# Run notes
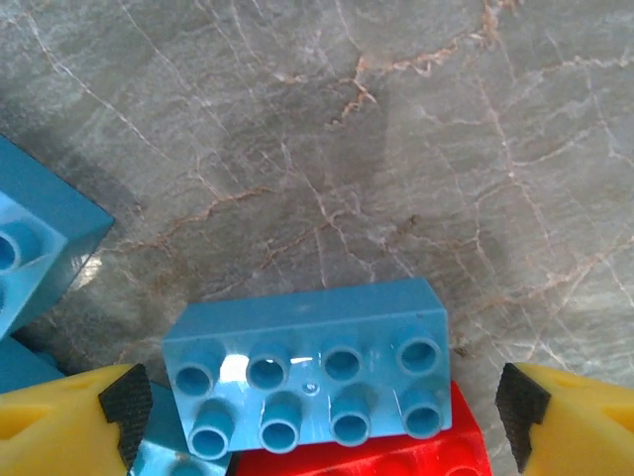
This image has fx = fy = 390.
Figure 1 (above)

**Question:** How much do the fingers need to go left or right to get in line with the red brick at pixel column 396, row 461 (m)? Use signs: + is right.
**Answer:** 0.019

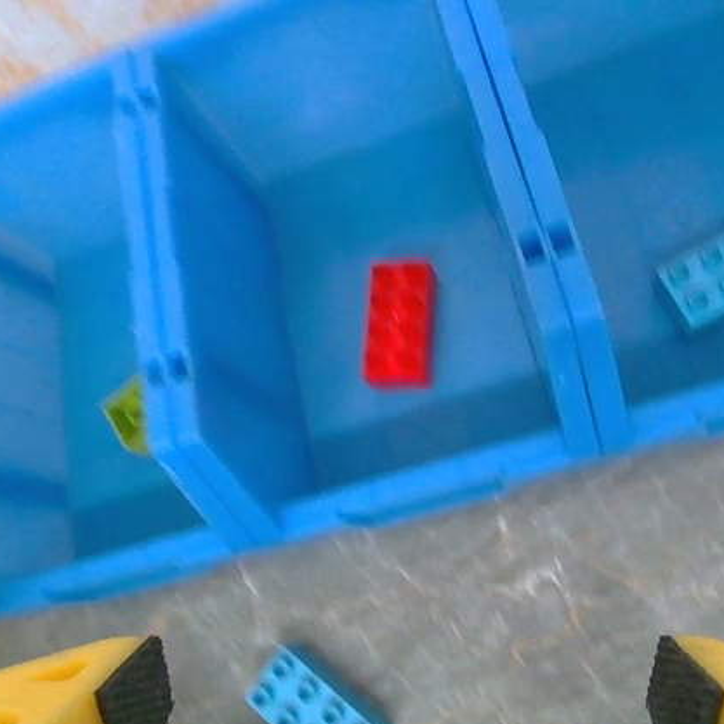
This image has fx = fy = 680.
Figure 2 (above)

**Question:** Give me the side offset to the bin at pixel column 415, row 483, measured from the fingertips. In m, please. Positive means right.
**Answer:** 0.004

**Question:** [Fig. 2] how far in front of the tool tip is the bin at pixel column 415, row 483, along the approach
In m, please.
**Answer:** 0.178

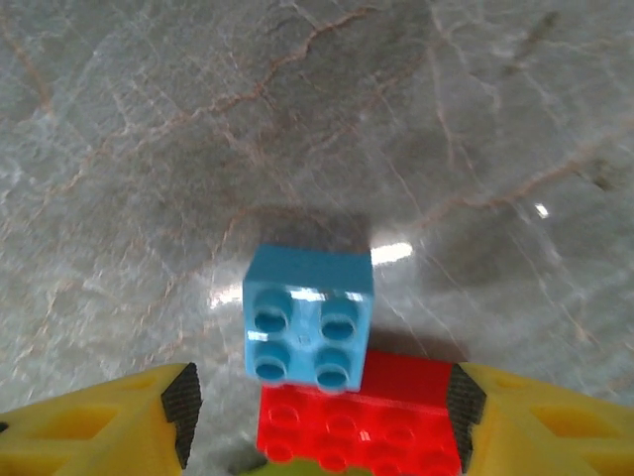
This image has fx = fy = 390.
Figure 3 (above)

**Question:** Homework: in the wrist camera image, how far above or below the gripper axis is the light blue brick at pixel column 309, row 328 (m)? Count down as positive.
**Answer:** -0.009

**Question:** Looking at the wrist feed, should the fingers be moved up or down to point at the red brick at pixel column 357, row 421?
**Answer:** down

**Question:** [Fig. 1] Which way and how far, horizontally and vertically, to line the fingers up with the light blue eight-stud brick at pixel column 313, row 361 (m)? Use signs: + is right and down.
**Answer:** [-0.002, -0.009]

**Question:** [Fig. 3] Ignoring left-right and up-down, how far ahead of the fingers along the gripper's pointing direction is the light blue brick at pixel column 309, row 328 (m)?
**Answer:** 0.008

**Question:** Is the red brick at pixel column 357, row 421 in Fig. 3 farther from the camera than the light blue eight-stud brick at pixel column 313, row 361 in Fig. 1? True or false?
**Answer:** True

